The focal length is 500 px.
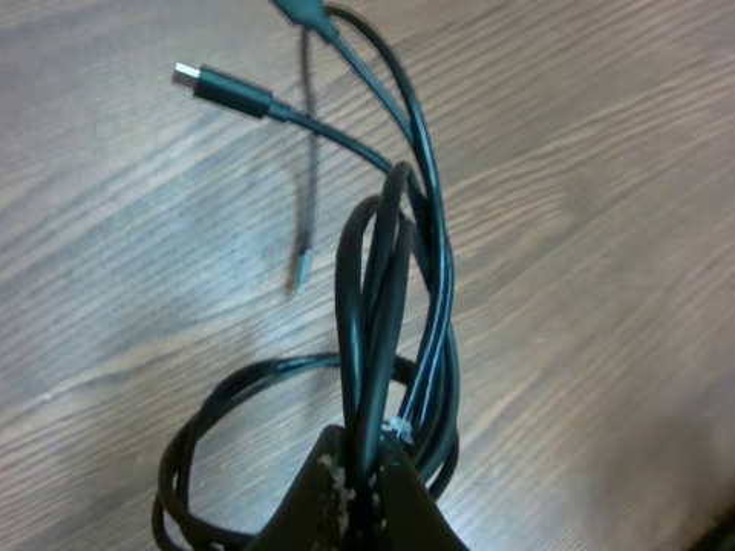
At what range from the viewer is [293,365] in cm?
34.0

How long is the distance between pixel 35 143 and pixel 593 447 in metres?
0.460

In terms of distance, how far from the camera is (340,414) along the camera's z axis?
0.346 metres

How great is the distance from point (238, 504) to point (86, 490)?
3.58 inches

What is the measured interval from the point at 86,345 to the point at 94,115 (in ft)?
0.480

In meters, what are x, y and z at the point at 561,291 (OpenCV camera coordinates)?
(0.159, 0.013, 0.408)

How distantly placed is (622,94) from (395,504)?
484 mm

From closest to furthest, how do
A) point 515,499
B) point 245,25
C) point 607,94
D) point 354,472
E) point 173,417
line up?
point 354,472, point 173,417, point 245,25, point 515,499, point 607,94

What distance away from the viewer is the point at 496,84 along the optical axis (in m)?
0.408

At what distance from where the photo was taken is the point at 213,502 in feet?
1.041

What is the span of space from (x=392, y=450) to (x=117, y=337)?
0.281m

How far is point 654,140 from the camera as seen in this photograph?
45.2 centimetres

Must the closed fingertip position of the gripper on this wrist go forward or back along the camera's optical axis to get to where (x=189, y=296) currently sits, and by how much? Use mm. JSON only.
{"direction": "forward", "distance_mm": 229}

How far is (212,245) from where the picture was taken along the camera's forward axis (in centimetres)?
33.2

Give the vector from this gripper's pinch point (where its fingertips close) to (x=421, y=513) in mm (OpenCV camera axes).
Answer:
(8, -4, -33)

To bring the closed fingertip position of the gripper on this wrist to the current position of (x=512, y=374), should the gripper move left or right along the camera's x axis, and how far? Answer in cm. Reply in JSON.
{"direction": "right", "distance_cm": 11.4}

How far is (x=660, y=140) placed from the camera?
0.455 metres

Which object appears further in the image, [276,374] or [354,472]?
[276,374]

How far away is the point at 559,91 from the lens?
16.77 inches

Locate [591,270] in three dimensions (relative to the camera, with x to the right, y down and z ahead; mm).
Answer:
(189, -5, 419)

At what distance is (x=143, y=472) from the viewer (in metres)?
0.307

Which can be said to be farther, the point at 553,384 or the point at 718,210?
the point at 718,210

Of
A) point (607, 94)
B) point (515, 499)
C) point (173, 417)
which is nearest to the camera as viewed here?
point (173, 417)

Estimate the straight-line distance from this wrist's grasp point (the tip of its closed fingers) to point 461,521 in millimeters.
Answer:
316

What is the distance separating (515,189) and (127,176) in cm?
28.7

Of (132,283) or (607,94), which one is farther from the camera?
(607,94)

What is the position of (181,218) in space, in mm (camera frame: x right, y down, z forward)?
(-123, -38, 328)
